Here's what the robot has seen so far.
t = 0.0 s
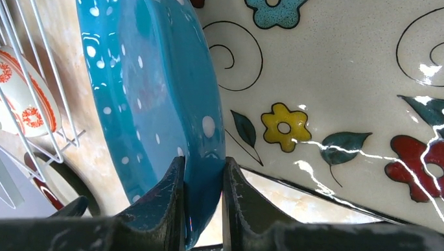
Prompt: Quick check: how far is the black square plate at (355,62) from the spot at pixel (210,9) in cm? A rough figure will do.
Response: 9cm

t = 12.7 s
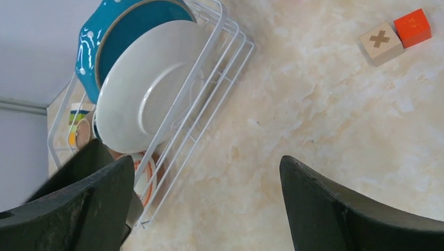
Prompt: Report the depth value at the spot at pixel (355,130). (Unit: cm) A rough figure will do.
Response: 32cm

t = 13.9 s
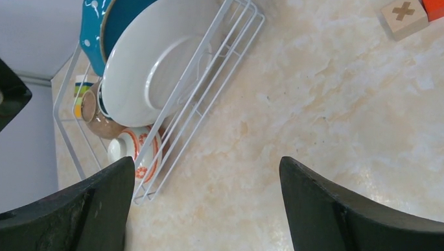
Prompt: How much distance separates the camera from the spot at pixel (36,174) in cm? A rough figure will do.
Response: 84cm

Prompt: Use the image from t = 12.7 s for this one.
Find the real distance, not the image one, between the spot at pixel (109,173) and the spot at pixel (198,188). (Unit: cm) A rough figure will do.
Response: 35cm

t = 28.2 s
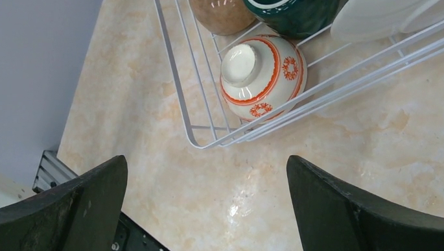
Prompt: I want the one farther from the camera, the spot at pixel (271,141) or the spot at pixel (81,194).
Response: the spot at pixel (271,141)

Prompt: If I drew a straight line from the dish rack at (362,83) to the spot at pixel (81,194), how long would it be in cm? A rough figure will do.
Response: 31cm

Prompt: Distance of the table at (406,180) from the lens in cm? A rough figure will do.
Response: 28cm

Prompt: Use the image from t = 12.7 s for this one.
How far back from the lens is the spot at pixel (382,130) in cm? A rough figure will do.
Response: 31cm

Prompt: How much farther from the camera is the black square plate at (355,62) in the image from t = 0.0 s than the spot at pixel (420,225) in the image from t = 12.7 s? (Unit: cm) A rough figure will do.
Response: 8cm

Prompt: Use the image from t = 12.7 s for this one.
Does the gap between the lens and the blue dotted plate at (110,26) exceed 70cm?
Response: no

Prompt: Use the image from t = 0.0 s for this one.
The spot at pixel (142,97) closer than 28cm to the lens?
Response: yes

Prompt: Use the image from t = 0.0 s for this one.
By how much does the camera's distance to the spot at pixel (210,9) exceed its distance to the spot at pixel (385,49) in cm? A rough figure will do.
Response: 4cm

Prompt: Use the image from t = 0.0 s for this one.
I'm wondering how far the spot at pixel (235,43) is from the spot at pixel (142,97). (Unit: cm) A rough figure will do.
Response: 8cm

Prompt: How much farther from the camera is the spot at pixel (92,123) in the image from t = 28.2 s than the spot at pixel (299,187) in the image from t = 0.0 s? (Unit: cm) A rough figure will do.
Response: 43cm

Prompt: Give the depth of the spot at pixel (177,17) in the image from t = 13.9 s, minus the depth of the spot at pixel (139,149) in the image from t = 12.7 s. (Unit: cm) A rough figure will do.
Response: -9cm

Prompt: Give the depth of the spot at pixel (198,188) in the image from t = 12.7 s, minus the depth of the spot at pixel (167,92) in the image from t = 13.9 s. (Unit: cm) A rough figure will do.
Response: 11cm

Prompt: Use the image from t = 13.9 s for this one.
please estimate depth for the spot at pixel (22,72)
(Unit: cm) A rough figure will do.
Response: 88cm

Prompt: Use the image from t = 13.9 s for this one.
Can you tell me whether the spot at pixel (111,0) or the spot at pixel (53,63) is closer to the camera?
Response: the spot at pixel (111,0)

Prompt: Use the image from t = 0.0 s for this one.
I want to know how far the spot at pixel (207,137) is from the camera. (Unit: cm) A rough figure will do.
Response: 11cm

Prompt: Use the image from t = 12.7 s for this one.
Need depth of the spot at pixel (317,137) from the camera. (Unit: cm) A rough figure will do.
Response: 35cm

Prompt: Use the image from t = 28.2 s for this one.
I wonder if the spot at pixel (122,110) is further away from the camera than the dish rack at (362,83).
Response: yes

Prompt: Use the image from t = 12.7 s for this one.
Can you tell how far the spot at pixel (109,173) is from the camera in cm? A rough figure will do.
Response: 11cm

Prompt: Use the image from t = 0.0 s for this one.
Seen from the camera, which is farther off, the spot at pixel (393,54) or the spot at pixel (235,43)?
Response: the spot at pixel (235,43)

